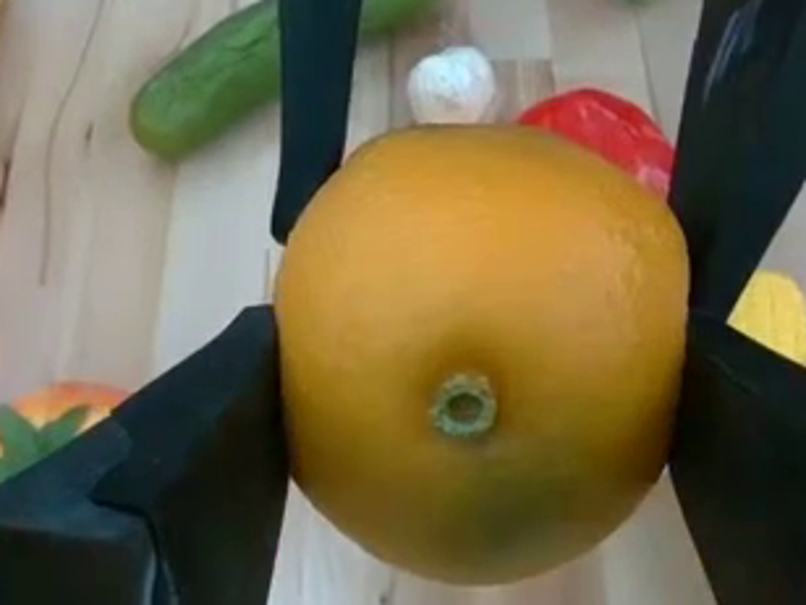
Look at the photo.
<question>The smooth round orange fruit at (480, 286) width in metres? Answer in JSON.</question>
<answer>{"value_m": 0.043}</answer>
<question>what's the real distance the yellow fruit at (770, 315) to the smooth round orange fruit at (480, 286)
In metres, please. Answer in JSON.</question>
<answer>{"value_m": 0.260}</answer>
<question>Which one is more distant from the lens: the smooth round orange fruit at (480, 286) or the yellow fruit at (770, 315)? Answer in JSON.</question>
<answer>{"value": "yellow fruit"}</answer>
